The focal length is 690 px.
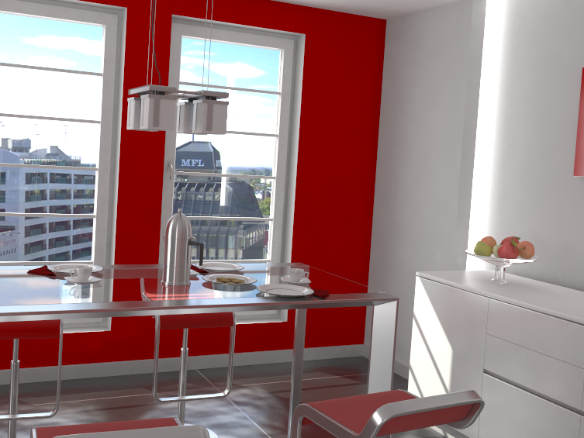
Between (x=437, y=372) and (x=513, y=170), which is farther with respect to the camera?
(x=513, y=170)

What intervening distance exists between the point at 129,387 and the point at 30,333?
147 centimetres

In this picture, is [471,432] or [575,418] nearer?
[575,418]

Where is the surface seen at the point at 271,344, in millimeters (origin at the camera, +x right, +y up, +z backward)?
(-149, -917, -5068)

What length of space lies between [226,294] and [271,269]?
63 cm

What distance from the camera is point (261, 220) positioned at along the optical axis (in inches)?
199

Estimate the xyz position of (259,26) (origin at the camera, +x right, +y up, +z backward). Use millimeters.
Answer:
(-227, 1344, -4749)

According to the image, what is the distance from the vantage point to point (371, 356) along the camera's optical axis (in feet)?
8.94

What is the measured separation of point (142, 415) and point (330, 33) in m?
2.93

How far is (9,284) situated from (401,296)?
126 inches

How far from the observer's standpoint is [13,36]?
4142 millimetres

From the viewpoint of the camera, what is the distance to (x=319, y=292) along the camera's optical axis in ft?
8.62

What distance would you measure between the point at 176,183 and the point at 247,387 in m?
1.45

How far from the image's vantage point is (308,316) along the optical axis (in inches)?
204

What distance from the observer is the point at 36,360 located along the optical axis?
4.31m

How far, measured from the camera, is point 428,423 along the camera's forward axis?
205 centimetres

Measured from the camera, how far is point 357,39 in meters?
5.12

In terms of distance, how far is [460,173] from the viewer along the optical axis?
14.7 ft

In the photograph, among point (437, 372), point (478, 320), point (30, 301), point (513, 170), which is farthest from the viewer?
point (513, 170)

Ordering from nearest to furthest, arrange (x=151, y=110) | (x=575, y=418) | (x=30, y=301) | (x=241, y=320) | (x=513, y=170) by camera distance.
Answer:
(x=30, y=301)
(x=151, y=110)
(x=575, y=418)
(x=513, y=170)
(x=241, y=320)

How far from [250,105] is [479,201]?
67.6 inches

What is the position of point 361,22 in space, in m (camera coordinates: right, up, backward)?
(0.52, 1.48, -5.12)

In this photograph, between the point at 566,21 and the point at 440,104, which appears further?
the point at 440,104
